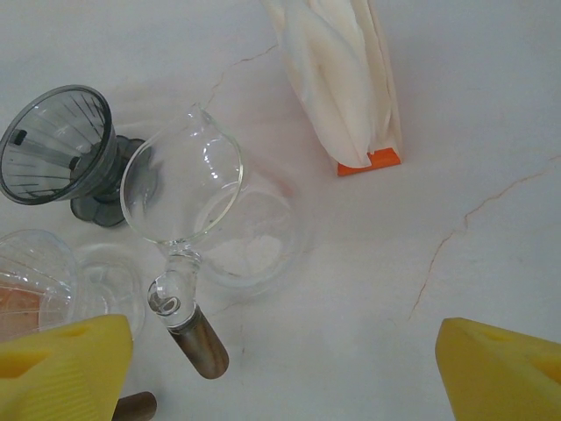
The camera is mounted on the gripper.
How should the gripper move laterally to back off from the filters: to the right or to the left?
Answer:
left
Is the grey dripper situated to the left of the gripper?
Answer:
Yep
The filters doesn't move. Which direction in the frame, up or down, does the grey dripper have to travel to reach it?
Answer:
up
